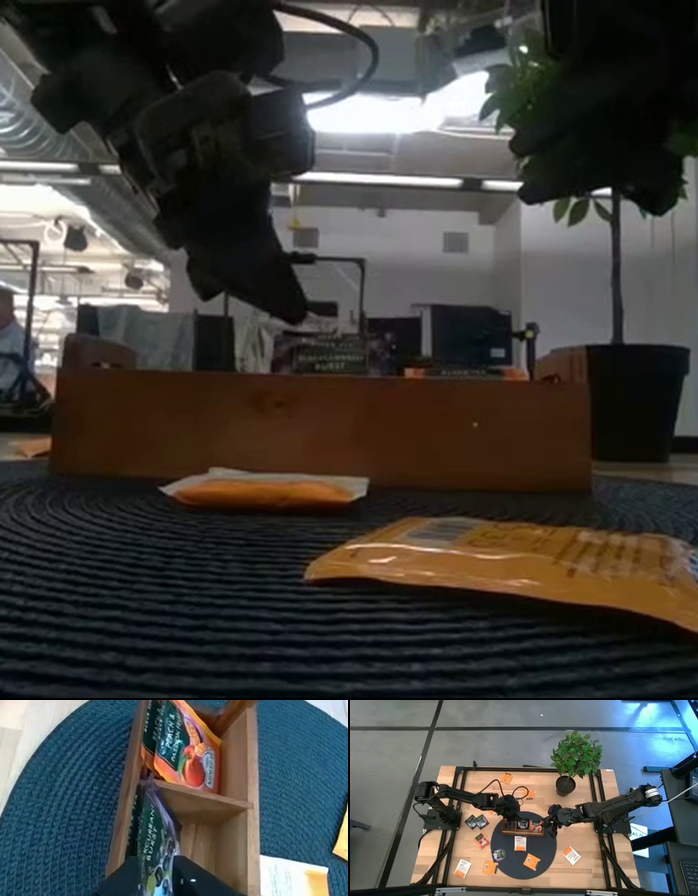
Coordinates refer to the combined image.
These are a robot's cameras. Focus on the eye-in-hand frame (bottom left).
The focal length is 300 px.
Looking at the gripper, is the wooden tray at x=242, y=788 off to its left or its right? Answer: I'd say right.
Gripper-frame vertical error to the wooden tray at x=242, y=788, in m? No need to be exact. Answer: Moving 0.01 m up aligns it.
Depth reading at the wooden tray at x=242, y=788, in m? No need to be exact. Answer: 0.19 m, roughly.
